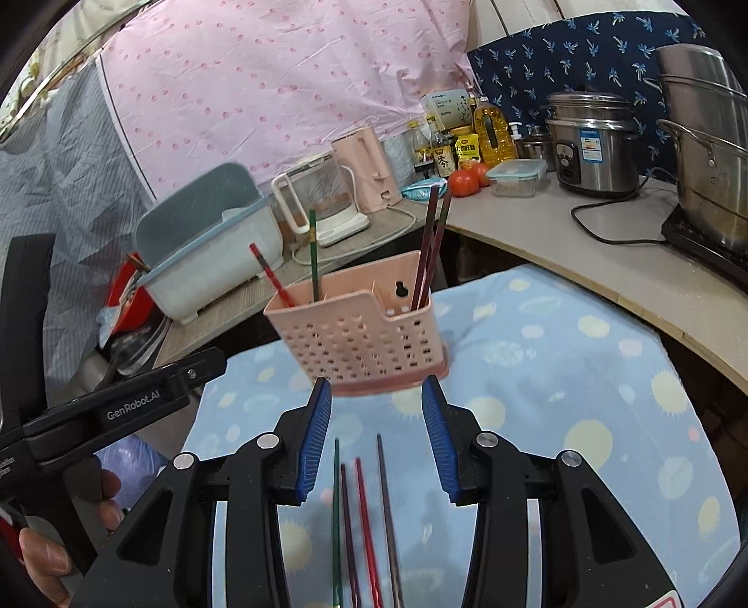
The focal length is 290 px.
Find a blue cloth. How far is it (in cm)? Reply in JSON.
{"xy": [551, 368], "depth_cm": 28.9}
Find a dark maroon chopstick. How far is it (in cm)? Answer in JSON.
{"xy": [344, 482], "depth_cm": 27.1}
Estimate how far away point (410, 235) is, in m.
0.69
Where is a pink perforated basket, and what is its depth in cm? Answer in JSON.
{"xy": [356, 338], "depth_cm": 31.7}
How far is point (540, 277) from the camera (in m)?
0.43
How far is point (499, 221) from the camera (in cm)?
56.0
